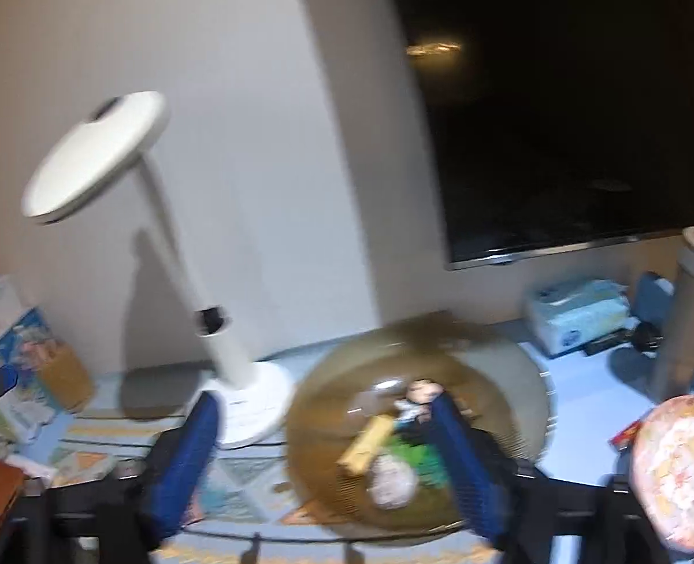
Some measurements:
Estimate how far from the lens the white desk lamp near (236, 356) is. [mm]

That's 466 mm.

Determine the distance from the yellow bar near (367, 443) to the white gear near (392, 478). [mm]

Best guess: 53 mm.

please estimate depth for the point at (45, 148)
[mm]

It's roughly 389 mm from the lens.

